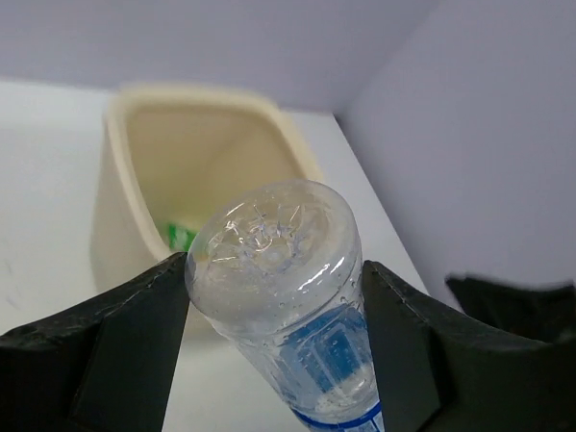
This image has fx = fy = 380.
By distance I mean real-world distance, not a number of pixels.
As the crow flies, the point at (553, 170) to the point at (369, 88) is 0.450 meters.
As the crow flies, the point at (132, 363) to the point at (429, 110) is 0.861 meters.
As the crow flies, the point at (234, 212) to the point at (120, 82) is 0.620 meters.
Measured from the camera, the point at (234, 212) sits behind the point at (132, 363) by 0.055 meters.
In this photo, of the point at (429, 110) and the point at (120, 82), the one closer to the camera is the point at (120, 82).
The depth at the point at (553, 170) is 0.657 meters.
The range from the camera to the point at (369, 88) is 0.932 meters.
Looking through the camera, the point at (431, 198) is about 0.846 meters away.
